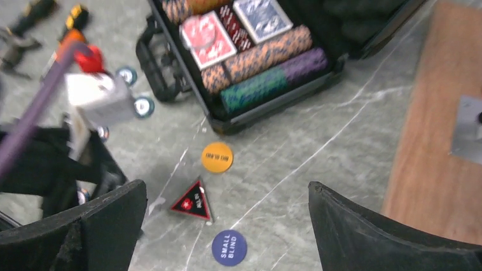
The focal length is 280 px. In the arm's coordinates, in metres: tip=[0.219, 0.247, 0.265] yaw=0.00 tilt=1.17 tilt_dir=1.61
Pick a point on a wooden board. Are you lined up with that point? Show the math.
Wooden board: at (439, 140)
Spot straight below the gripper: (248, 218)
Error right in the picture: about 0.279 m
Error up in the picture: about 0.107 m
Picture right, in the arm's axes = (cos(yaw), sin(yaw)) = (cos(0.00), sin(0.00)) = (1.000, 0.000)
Picture up, in the arm's axes = (-sin(yaw), cos(yaw)) = (0.000, 1.000)
Move = error right * picture right + error up * picture up = 0.279 * (1.000, 0.000) + 0.107 * (0.000, 1.000) = (0.279, 0.107) m
Goal = tip + move = (0.219, 0.247) + (0.279, 0.107) = (0.498, 0.354) m
Length of the move = sqrt(0.279^2 + 0.107^2) = 0.299 m
Lined up (within 0.02 m)? 0.299 >= 0.02, so no
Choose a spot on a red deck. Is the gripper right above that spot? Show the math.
Red deck: at (206, 38)
Spot straight below the gripper: (248, 218)
Error right in the picture: about -0.062 m
Error up in the picture: about 0.280 m
Picture right, in the arm's axes = (cos(yaw), sin(yaw)) = (cos(0.00), sin(0.00)) = (1.000, 0.000)
Picture up, in the arm's axes = (-sin(yaw), cos(yaw)) = (0.000, 1.000)
Move = error right * picture right + error up * picture up = -0.062 * (1.000, 0.000) + 0.280 * (0.000, 1.000) = (-0.062, 0.280) m
Goal = tip + move = (0.219, 0.247) + (-0.062, 0.280) = (0.157, 0.527) m
Length of the move = sqrt((-0.062)^2 + 0.280^2) = 0.287 m
Lined up (within 0.02 m)? 0.287 >= 0.02, so no
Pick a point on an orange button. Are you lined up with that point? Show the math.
Orange button: at (216, 157)
Spot straight below the gripper: (248, 218)
Error right in the picture: about -0.046 m
Error up in the picture: about 0.089 m
Picture right, in the arm's axes = (cos(yaw), sin(yaw)) = (cos(0.00), sin(0.00)) = (1.000, 0.000)
Picture up, in the arm's axes = (-sin(yaw), cos(yaw)) = (0.000, 1.000)
Move = error right * picture right + error up * picture up = -0.046 * (1.000, 0.000) + 0.089 * (0.000, 1.000) = (-0.046, 0.089) m
Goal = tip + move = (0.219, 0.247) + (-0.046, 0.089) = (0.173, 0.336) m
Length of the move = sqrt((-0.046)^2 + 0.089^2) = 0.100 m
Lined up (within 0.02 m)? 0.100 >= 0.02, so no
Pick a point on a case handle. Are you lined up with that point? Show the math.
Case handle: at (153, 60)
Spot straight below the gripper: (248, 218)
Error right in the picture: about -0.151 m
Error up in the picture: about 0.249 m
Picture right, in the arm's axes = (cos(yaw), sin(yaw)) = (cos(0.00), sin(0.00)) = (1.000, 0.000)
Picture up, in the arm's axes = (-sin(yaw), cos(yaw)) = (0.000, 1.000)
Move = error right * picture right + error up * picture up = -0.151 * (1.000, 0.000) + 0.249 * (0.000, 1.000) = (-0.151, 0.249) m
Goal = tip + move = (0.219, 0.247) + (-0.151, 0.249) = (0.068, 0.496) m
Length of the move = sqrt((-0.151)^2 + 0.249^2) = 0.291 m
Lined up (within 0.02 m)? 0.291 >= 0.02, so no
